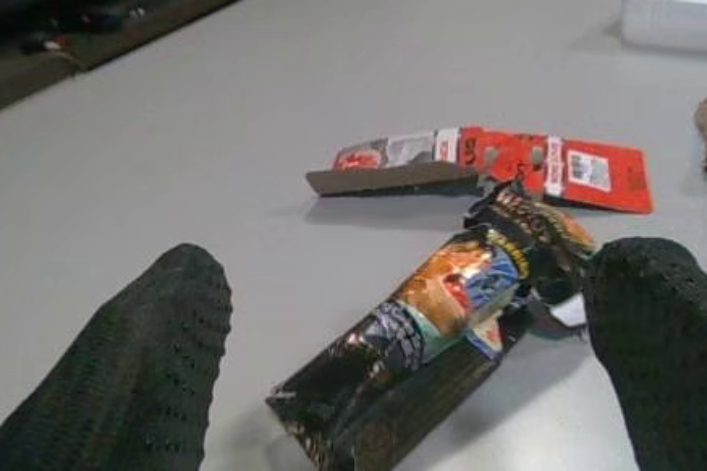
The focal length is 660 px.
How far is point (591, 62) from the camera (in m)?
0.41
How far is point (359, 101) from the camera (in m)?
0.41
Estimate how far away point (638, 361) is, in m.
0.09
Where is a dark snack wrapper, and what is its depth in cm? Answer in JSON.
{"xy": [358, 407], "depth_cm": 18.3}
